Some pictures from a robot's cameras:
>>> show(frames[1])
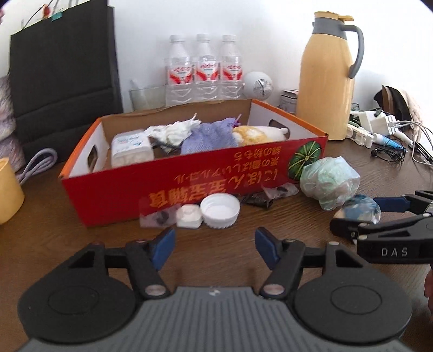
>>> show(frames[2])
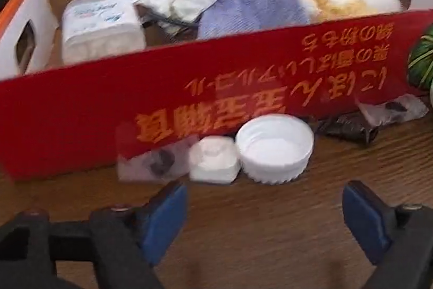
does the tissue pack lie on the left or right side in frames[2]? left
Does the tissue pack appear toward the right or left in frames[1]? left
